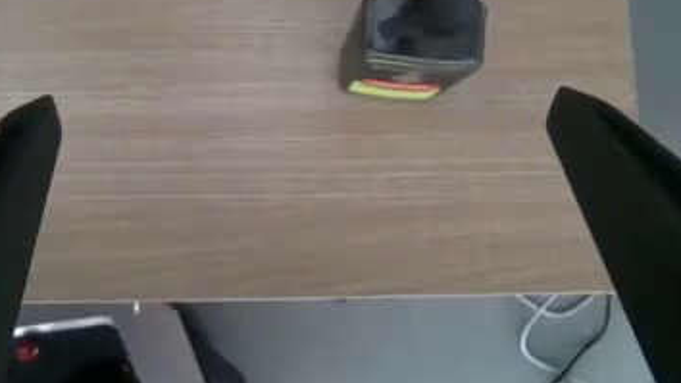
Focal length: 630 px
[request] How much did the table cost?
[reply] Can't tell from the photo.
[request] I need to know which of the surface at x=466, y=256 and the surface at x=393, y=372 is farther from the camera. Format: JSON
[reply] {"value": "surface at x=393, y=372"}
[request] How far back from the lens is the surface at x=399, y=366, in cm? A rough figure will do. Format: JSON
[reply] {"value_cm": 117}
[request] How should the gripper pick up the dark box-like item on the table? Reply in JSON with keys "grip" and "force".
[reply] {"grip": "close the jaws on two opposite sides", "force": "gentle"}
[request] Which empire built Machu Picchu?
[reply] The Inca Empire
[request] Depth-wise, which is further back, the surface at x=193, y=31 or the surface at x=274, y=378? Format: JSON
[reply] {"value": "surface at x=274, y=378"}
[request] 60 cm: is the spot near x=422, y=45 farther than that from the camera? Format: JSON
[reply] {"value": false}
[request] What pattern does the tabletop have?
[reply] The tabletop has a light brown wood-grain pattern with fine streaks.
